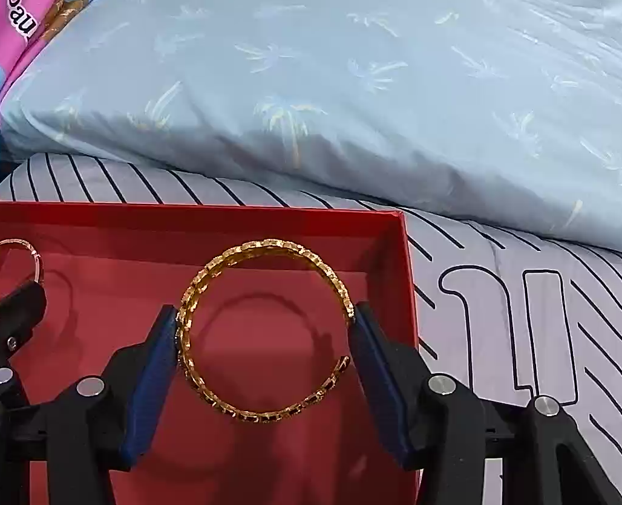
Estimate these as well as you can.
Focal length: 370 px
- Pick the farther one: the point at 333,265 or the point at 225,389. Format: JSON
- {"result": "point at 333,265"}
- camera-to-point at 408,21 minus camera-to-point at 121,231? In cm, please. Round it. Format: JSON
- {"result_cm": 11}
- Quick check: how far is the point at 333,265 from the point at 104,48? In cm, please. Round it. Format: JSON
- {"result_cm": 28}
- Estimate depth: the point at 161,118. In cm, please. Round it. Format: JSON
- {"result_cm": 21}
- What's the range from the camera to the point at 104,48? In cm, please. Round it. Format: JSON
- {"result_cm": 26}
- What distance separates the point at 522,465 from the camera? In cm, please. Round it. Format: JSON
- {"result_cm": 6}
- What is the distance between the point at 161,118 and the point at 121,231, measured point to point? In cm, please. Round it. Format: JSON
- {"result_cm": 8}
